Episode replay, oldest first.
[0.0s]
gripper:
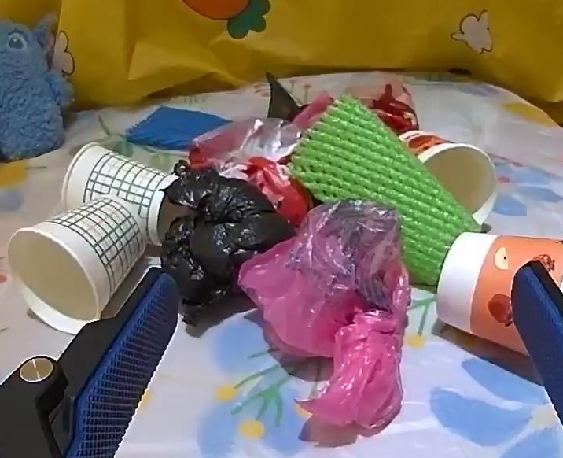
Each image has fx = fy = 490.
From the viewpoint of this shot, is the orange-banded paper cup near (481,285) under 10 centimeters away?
No
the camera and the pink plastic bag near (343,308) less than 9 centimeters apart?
No
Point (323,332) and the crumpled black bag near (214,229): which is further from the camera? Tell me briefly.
The farther one is the crumpled black bag near (214,229).
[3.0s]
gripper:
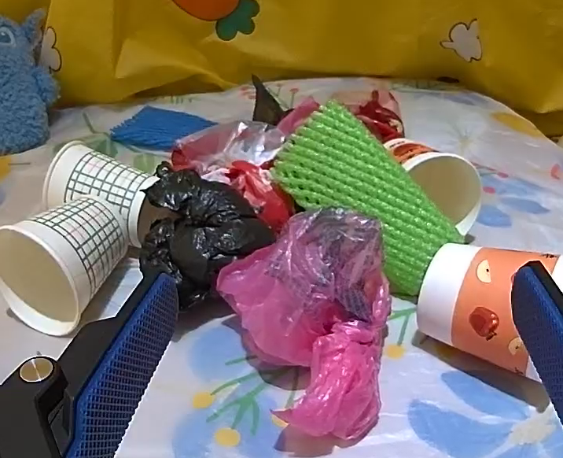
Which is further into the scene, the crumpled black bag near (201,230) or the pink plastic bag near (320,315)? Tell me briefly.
The farther one is the crumpled black bag.
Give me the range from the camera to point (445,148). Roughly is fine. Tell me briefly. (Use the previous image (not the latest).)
About 30 centimeters.
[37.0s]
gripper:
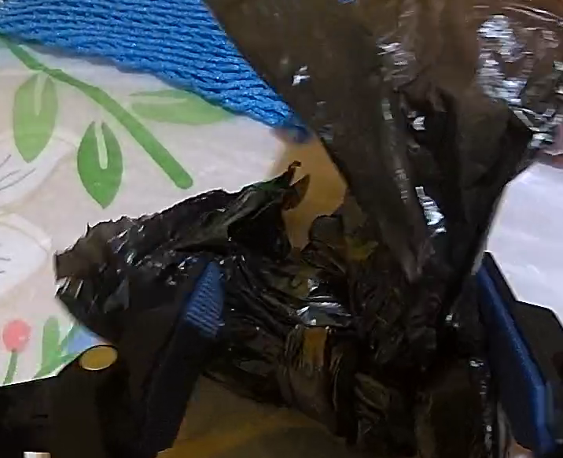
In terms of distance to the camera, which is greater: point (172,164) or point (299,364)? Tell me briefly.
point (172,164)
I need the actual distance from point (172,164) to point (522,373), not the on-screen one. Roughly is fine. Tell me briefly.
About 13 centimeters apart.
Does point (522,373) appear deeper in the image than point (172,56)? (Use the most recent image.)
No
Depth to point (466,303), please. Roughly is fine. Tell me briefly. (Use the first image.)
Estimated at 22 centimeters.
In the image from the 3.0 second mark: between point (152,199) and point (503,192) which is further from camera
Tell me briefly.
Point (503,192), by depth.
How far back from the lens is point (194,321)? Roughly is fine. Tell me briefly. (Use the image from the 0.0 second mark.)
It's 27 centimeters away.
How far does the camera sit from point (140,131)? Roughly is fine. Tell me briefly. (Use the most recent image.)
Approximately 17 centimeters.
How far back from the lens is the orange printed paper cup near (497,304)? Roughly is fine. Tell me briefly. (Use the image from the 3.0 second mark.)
About 21 centimeters.
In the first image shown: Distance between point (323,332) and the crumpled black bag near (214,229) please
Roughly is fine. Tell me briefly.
roughly 9 centimeters
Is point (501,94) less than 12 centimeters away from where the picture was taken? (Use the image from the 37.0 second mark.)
Yes
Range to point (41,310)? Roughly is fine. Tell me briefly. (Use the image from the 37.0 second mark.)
13 centimeters or so.
